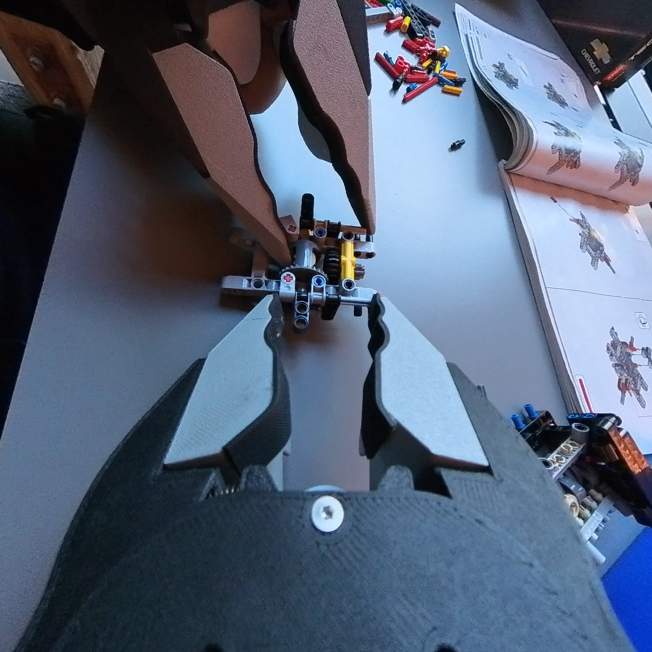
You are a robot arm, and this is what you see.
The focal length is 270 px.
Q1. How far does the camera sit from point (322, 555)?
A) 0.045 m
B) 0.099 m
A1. A

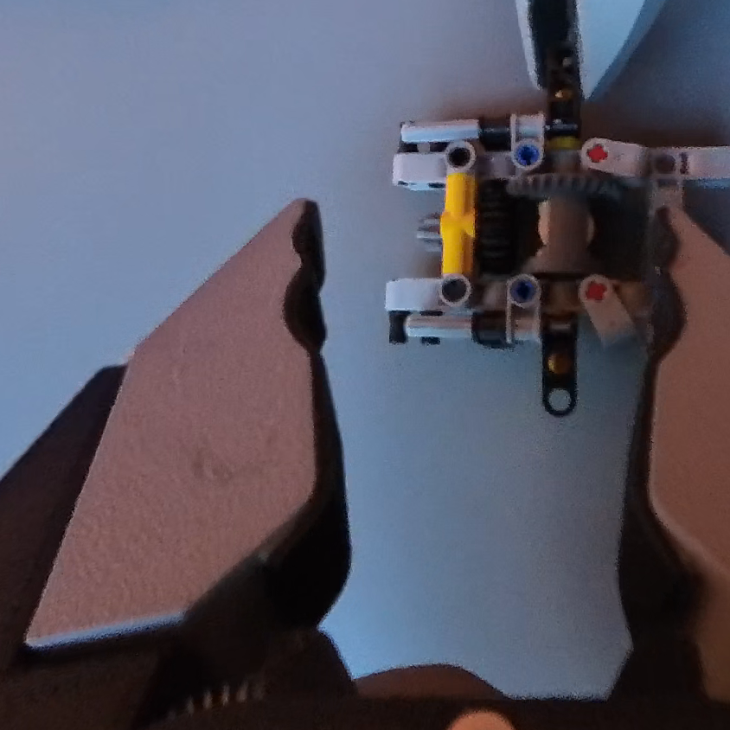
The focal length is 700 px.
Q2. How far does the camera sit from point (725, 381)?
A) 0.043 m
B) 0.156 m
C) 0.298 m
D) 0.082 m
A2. D

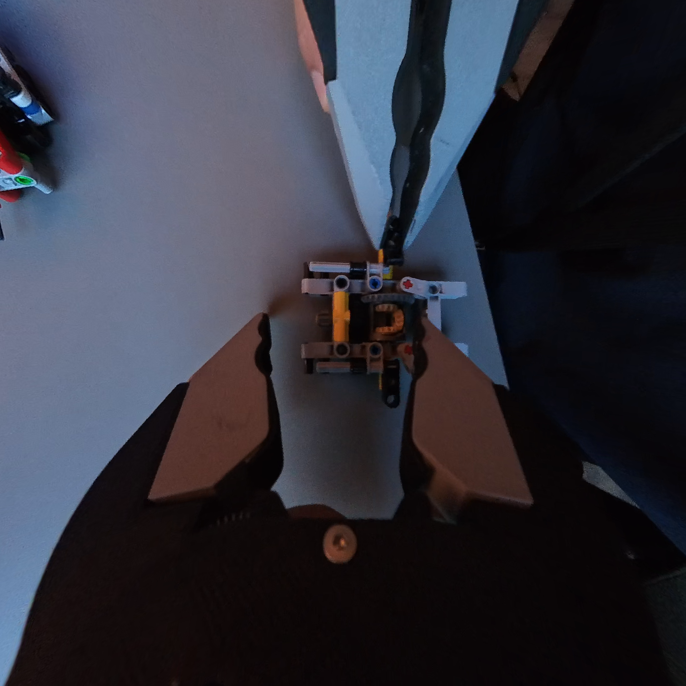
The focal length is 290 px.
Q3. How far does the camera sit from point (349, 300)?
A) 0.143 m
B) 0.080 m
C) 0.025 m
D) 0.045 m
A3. A

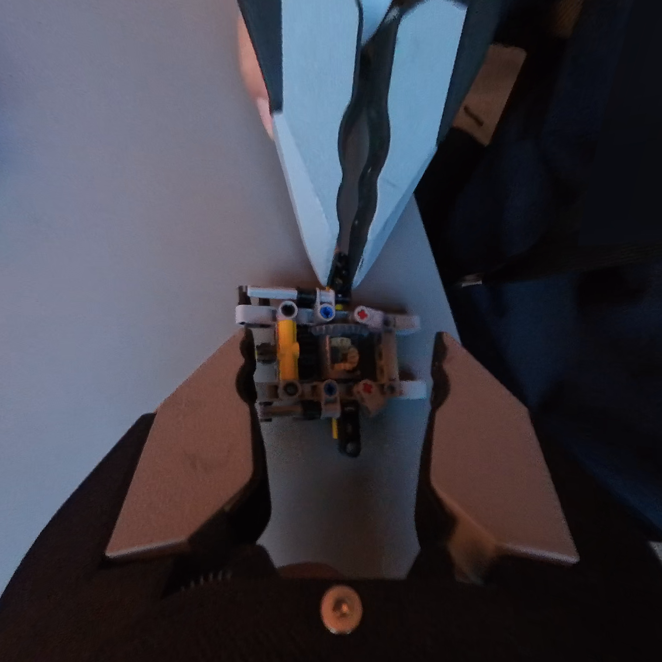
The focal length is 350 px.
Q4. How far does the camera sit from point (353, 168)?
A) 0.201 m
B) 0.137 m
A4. A

